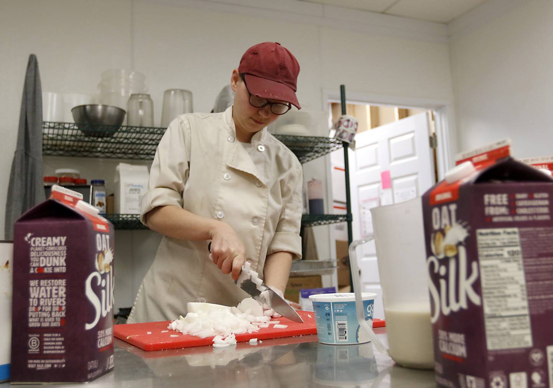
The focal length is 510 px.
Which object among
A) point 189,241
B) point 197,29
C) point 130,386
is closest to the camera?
point 130,386

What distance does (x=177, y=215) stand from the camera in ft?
4.49

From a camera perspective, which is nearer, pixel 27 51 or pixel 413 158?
pixel 27 51

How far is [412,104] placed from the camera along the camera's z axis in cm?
338

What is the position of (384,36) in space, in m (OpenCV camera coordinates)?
(0.70, -1.03, 3.33)

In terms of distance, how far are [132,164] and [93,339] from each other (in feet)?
7.17

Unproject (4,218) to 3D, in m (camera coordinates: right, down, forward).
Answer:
(-1.27, 0.11, 2.38)

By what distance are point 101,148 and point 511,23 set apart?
2520mm

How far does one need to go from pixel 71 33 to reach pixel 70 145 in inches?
25.3

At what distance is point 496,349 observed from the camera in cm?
42

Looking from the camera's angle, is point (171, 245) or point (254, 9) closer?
point (171, 245)

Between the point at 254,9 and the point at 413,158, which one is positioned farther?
the point at 413,158

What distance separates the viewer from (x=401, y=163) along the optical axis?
3.78m

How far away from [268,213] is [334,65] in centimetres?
188

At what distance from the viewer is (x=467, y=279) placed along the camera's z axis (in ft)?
1.44

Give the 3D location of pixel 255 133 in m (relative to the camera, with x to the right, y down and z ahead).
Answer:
(-0.07, -0.19, 1.61)

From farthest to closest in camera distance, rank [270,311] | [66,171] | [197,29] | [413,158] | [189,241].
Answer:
1. [413,158]
2. [197,29]
3. [66,171]
4. [189,241]
5. [270,311]

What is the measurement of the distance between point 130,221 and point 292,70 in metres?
1.24

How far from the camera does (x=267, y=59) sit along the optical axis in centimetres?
135

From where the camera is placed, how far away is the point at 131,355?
790mm

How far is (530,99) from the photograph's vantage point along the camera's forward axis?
3.01m

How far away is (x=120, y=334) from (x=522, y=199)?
81cm

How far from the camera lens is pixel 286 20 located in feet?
10.1
